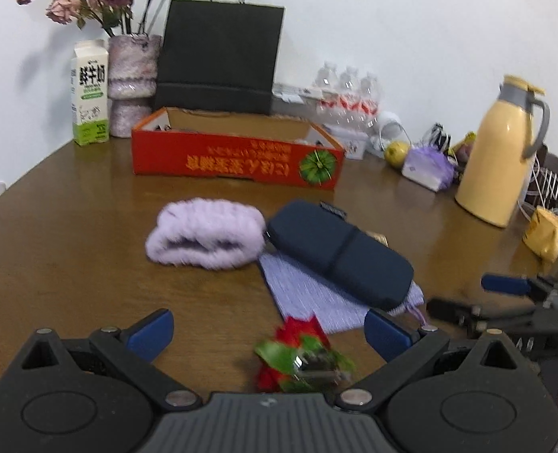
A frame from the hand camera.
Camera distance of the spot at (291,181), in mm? Approximately 457 mm
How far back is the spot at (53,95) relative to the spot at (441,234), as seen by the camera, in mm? Approximately 166 mm
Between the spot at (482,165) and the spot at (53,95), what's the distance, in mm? Approximately 1040 mm
